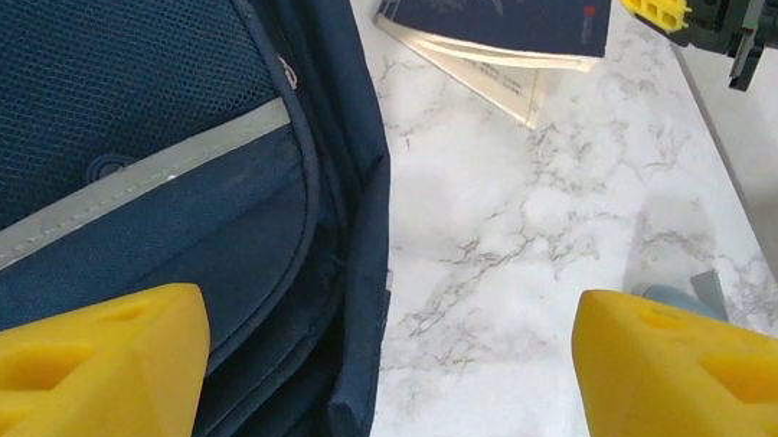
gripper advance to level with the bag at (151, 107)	0.086 meters
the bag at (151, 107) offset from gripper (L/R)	Left 0.074 meters
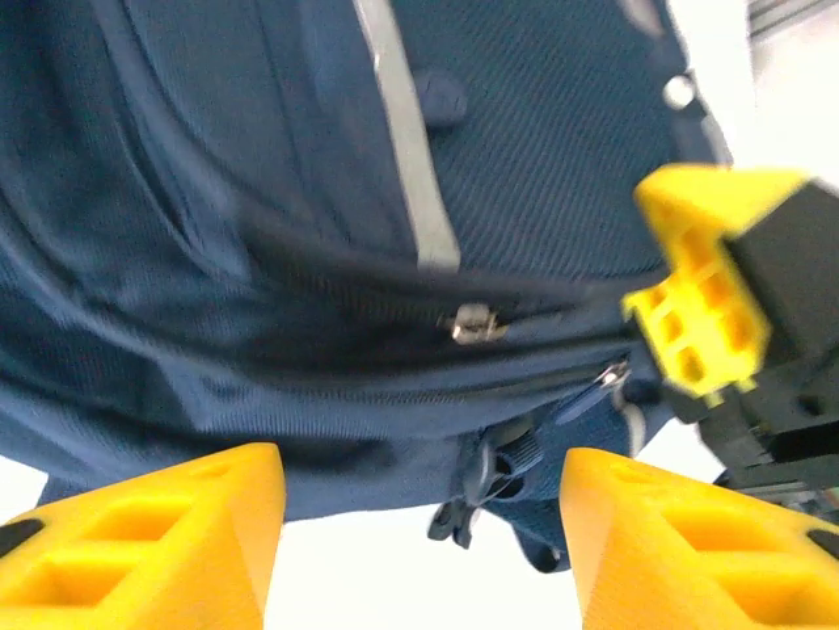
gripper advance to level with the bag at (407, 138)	0.051 meters
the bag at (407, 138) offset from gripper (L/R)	Left 0.004 meters
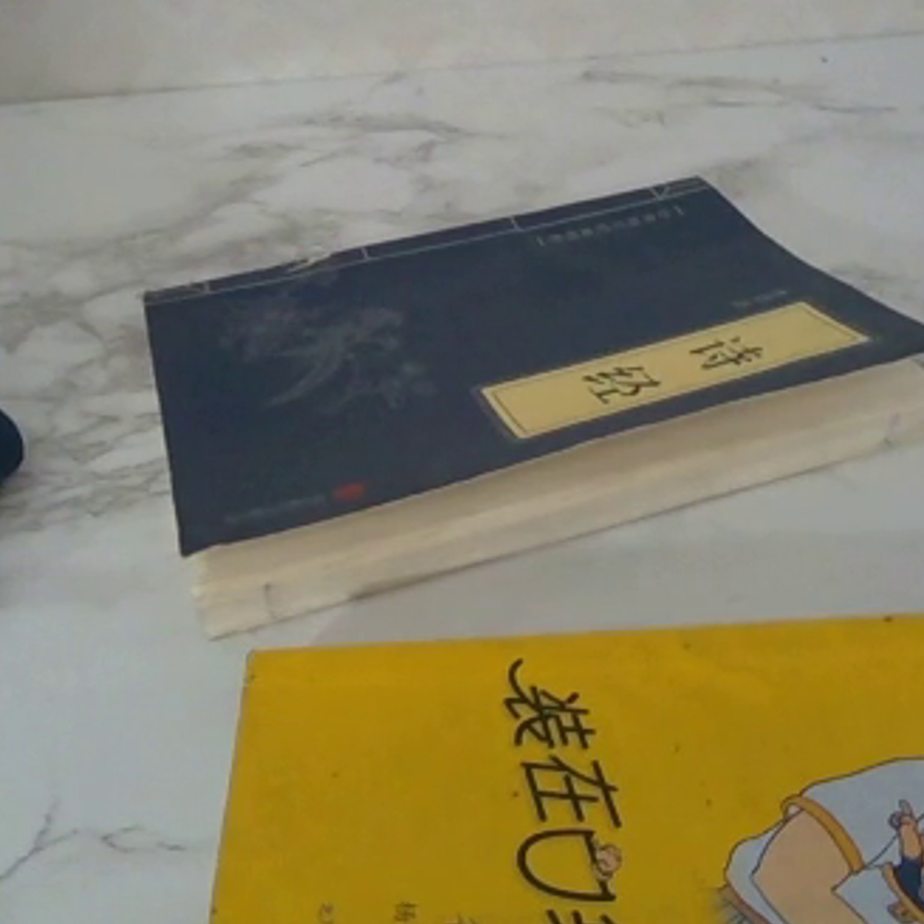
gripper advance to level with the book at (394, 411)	0.172 meters
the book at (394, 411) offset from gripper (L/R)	Left 0.012 meters
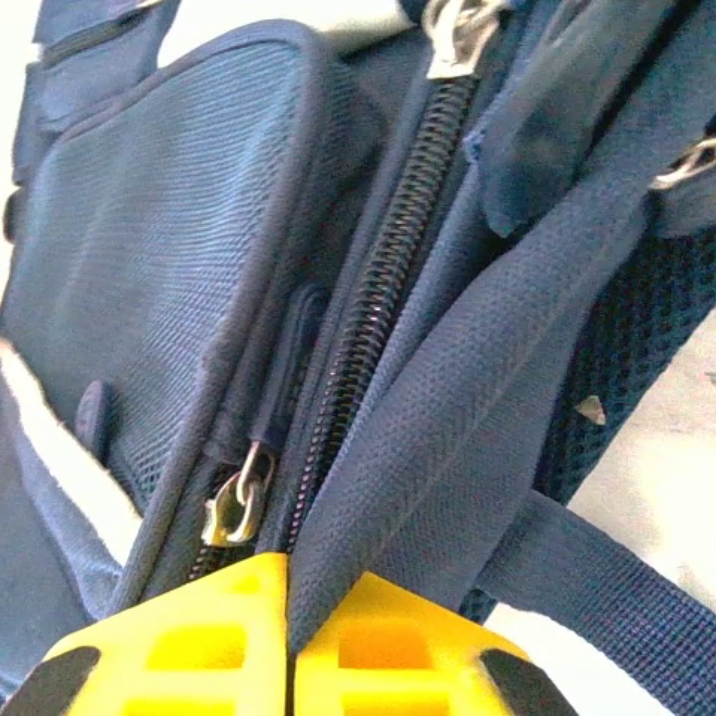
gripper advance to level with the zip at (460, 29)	0.039 meters
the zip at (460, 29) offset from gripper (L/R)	Right 0.027 meters
